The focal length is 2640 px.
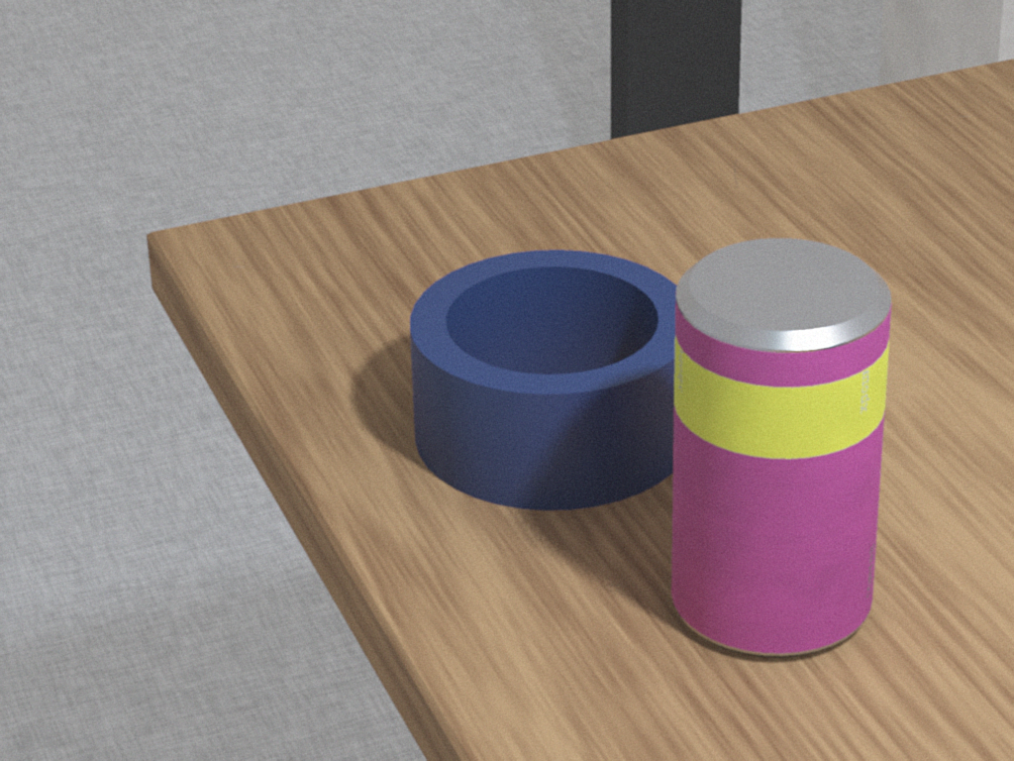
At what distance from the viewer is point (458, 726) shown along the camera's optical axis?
2.700ft

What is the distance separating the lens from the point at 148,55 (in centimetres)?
289.0

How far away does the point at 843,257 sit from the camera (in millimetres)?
823

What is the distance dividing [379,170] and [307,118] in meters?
0.147

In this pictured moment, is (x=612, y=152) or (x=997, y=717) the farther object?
(x=612, y=152)

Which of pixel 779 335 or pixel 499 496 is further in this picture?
pixel 499 496

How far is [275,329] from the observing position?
1.033 meters

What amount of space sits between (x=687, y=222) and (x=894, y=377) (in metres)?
0.144

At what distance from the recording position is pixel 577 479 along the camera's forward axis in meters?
0.917

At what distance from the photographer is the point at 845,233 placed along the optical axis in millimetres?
1090

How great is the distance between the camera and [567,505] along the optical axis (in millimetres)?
922

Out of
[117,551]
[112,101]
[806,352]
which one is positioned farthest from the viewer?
[112,101]

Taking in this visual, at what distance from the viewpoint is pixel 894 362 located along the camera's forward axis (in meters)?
1.003

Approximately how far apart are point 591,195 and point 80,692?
94.1 centimetres

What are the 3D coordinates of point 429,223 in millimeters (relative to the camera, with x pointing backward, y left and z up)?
(-1105, 33, 66)

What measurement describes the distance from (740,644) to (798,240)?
0.130 metres

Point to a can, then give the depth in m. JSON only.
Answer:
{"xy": [777, 444], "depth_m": 0.801}

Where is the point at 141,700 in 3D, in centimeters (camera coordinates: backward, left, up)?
(-193.1, 26.8, -23.4)
